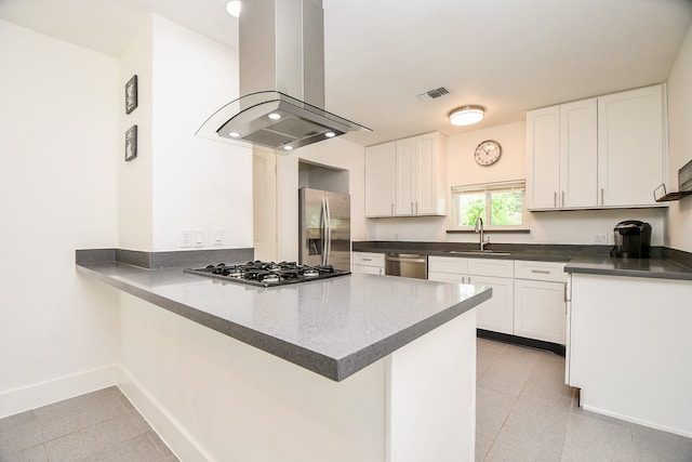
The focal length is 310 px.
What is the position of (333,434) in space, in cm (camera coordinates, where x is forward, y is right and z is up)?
(88, -4, -58)

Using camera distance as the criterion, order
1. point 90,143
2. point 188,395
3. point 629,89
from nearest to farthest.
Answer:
point 188,395
point 90,143
point 629,89

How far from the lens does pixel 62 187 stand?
212 cm

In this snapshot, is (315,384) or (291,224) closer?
(315,384)

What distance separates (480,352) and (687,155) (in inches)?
82.8

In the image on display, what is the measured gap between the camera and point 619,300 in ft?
6.23

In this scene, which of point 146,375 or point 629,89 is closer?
point 146,375

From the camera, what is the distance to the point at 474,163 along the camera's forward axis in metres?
3.94

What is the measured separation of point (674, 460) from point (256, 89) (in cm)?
270

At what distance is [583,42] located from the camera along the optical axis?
212 centimetres

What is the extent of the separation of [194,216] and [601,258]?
3230 millimetres

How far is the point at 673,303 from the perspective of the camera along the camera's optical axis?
175 centimetres

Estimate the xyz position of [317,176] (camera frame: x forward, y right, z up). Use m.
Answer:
(4.70, -0.43, 0.82)

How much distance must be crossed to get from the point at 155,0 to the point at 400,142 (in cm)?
308

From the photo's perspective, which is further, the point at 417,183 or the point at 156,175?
the point at 417,183

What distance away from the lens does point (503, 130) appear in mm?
3725

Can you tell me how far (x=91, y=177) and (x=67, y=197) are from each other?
20 centimetres

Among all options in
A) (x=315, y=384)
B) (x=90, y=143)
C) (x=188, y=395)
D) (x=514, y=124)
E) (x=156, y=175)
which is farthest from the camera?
(x=514, y=124)

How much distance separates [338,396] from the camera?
0.87 m

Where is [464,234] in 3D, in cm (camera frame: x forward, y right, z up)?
(402, 153, -4)

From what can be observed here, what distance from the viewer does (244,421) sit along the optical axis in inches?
46.3

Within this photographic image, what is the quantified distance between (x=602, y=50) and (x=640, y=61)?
1.32 feet

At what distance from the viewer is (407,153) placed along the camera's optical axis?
417 cm
